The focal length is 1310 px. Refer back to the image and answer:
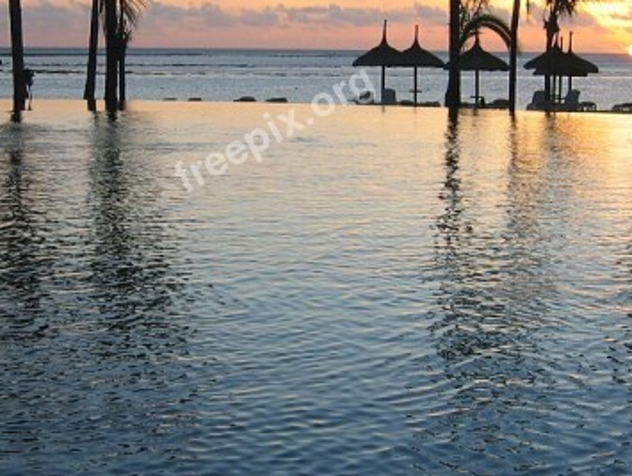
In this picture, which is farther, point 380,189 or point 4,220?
point 380,189

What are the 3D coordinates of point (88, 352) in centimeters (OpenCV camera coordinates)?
(-127, 63, 732)

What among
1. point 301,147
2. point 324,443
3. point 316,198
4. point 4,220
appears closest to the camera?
point 324,443

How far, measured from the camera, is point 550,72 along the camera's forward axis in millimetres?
50079

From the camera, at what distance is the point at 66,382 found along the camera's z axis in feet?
21.8

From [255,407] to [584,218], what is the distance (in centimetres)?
850

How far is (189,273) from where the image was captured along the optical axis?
9.92 m

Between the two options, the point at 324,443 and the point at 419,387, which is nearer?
the point at 324,443

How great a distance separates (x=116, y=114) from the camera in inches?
1402

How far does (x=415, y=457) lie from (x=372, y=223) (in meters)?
7.81

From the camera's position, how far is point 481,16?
161 feet

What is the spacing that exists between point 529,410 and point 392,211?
321 inches

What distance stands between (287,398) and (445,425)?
0.84 meters

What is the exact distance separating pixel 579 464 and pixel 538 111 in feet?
138

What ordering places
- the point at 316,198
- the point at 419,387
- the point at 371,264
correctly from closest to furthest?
1. the point at 419,387
2. the point at 371,264
3. the point at 316,198

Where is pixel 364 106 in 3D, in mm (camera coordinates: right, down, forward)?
(1725, -4736, 47024)

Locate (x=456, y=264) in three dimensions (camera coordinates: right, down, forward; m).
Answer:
(1.14, 0.22, 10.70)

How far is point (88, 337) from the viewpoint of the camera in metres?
7.70

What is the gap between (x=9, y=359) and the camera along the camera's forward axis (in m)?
7.11

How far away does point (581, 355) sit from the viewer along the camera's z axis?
7.48 meters

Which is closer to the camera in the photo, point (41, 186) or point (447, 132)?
point (41, 186)

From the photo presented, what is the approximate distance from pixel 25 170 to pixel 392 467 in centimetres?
1382

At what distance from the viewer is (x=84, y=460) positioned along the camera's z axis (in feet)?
17.6
